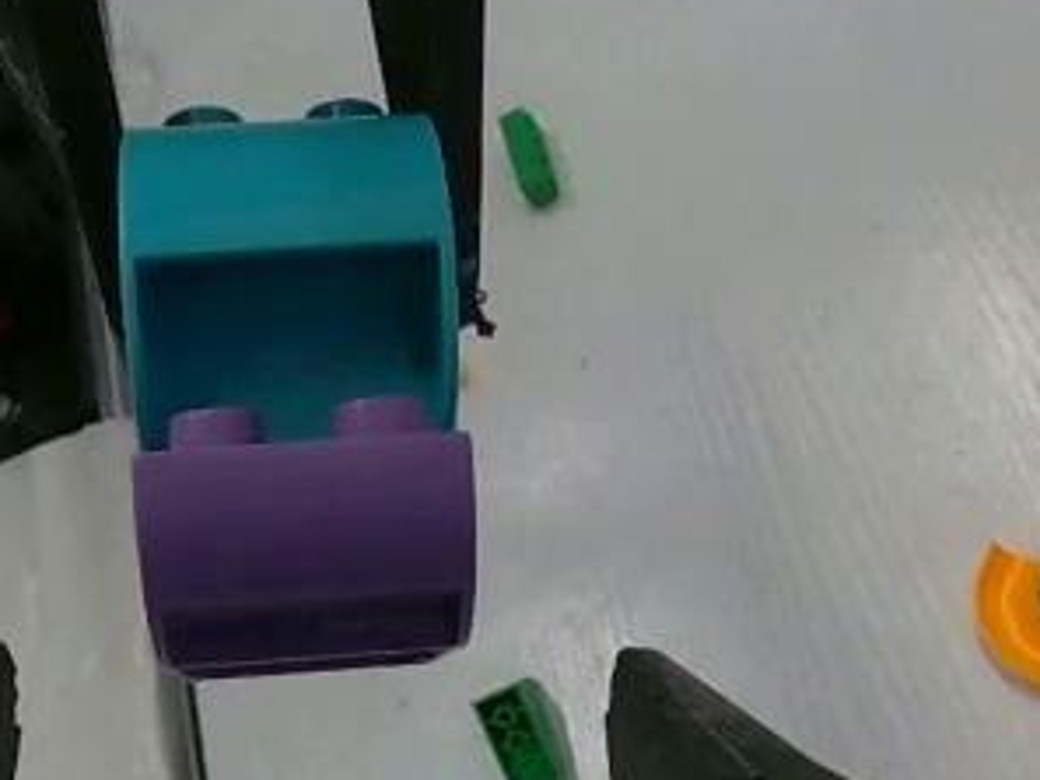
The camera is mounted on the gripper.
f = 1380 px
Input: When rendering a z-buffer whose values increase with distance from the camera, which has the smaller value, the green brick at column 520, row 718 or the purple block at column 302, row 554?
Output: The purple block
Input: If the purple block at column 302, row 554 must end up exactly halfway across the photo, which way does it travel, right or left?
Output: Right
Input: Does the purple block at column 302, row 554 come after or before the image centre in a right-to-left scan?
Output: After
